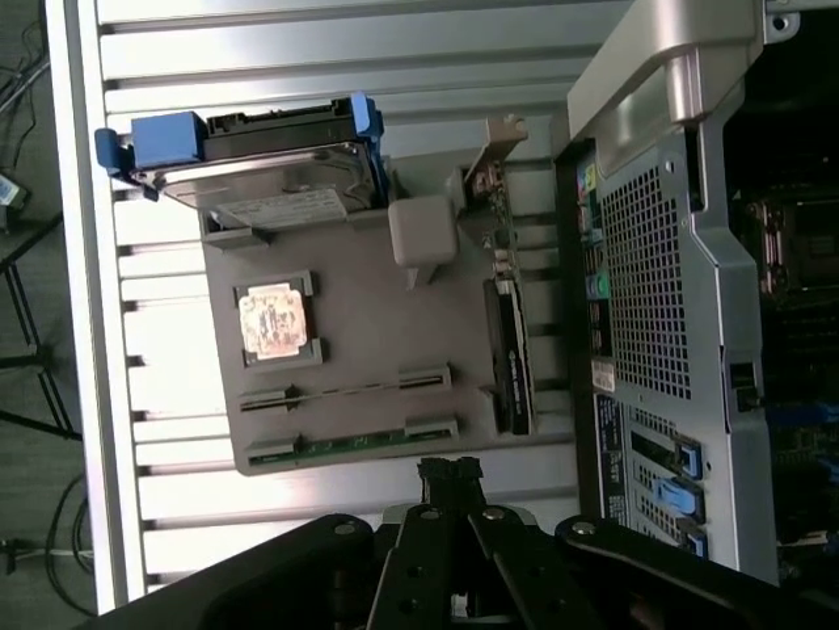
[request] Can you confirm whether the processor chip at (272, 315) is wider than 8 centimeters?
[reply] No
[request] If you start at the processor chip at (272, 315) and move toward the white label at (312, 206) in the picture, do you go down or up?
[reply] Up
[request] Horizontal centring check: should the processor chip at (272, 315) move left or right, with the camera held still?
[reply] Right
